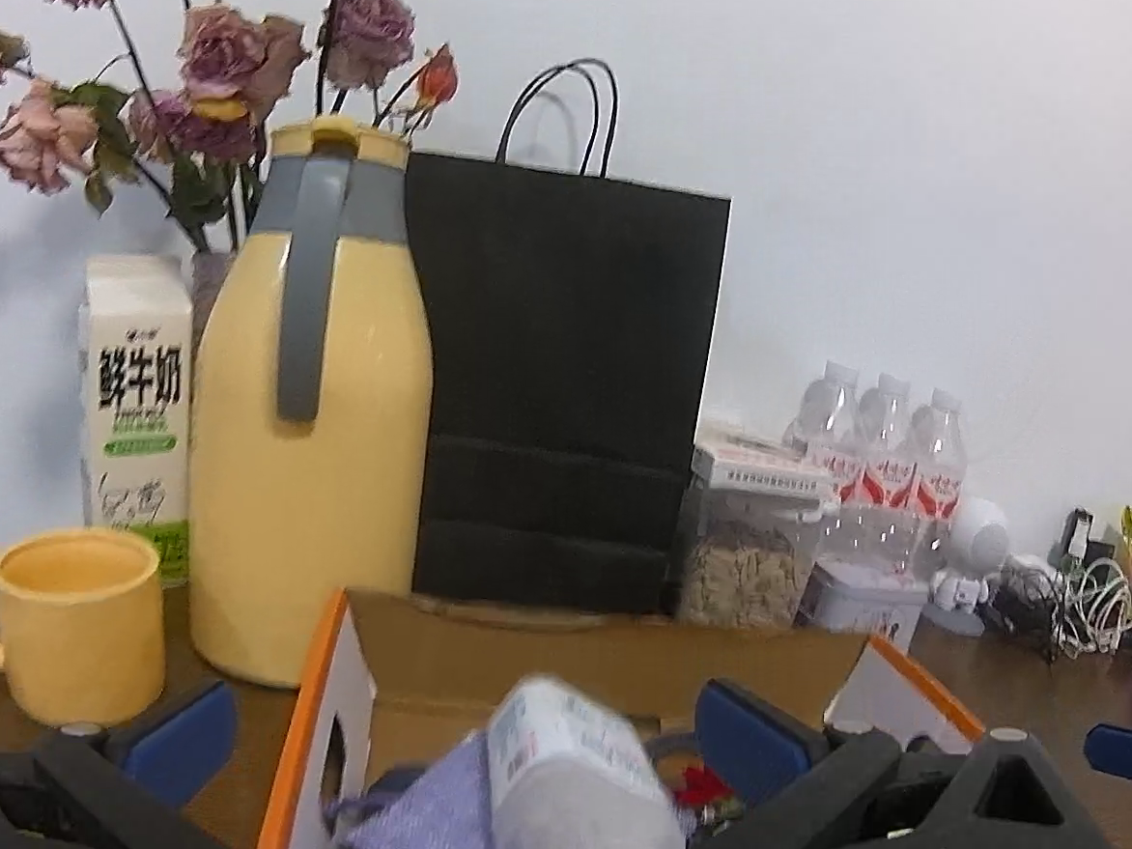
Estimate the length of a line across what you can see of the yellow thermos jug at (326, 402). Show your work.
Real span ≈ 13.0 cm
Edge pixels: (195, 390), (428, 412)
Span in pixels = √((428 − 195)² + (412 − 390)²) = 234 px
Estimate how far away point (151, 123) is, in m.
0.42
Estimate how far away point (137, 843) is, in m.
0.07
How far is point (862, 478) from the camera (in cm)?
58.0
